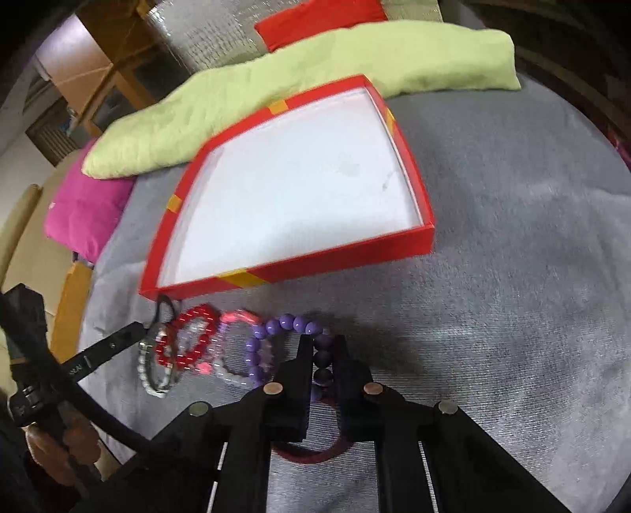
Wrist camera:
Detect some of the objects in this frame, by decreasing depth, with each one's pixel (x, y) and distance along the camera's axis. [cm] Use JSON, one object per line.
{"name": "red box lid", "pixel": [157, 278], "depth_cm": 22.1}
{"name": "red bead bracelet", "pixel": [205, 312], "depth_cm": 17.3}

